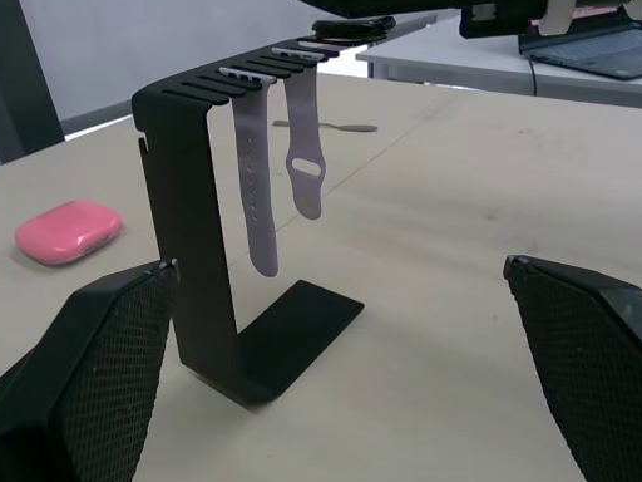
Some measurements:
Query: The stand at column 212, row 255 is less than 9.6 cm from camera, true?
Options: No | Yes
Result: No
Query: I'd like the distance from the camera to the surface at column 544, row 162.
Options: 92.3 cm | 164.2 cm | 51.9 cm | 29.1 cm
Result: 51.9 cm
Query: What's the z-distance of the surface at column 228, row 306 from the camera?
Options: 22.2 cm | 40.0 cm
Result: 22.2 cm
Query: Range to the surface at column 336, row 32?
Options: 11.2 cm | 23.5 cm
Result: 23.5 cm
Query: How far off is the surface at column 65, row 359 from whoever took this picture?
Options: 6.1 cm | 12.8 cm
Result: 6.1 cm
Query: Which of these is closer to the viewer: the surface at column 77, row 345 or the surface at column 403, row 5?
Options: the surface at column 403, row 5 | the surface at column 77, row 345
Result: the surface at column 77, row 345
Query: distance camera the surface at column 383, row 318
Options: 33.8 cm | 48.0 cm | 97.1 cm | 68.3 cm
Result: 33.8 cm
